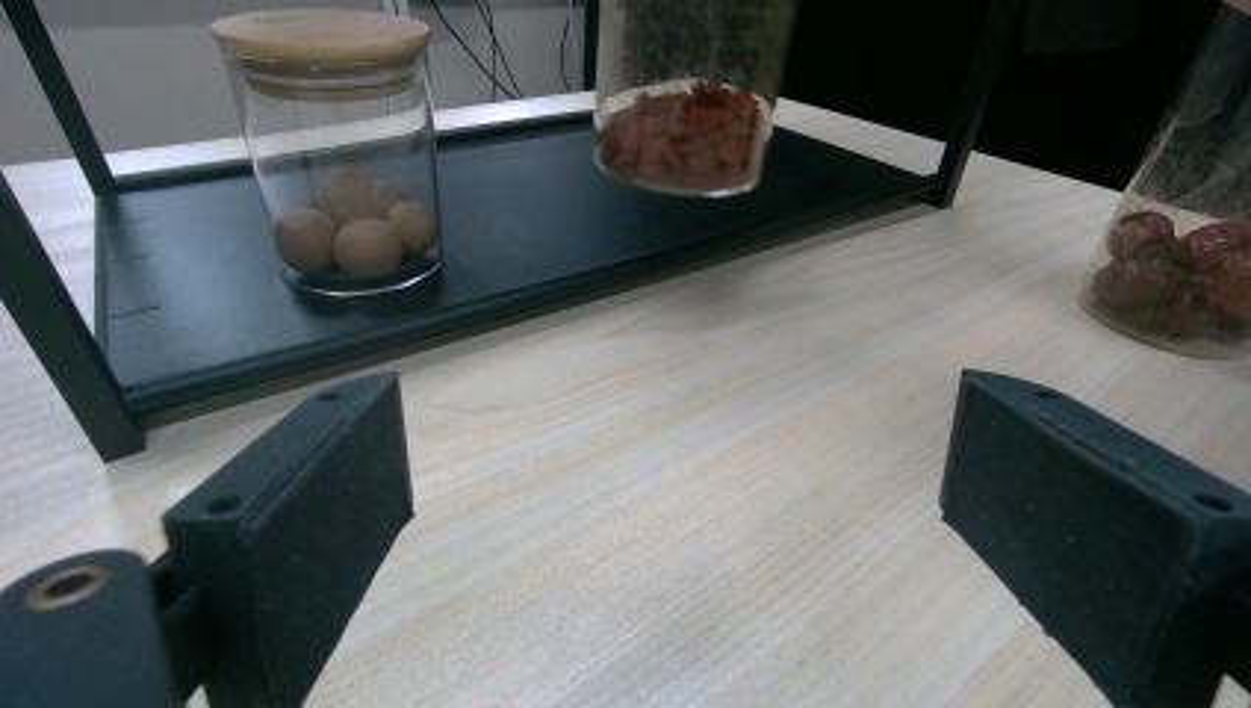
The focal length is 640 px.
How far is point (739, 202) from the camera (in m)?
0.334
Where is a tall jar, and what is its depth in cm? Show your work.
Pixel: (323, 66)
Edge pixels: (253, 156), (435, 146)
Span in the image = √((435 - 253)² + (156 - 146)²) = 182 px
Real span ≈ 5.9 cm
Distance = focal length · real span / span in the image = 640 · 5.9 / 182 = 20.7 cm
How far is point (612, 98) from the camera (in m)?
0.219
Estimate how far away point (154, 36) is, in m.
1.247
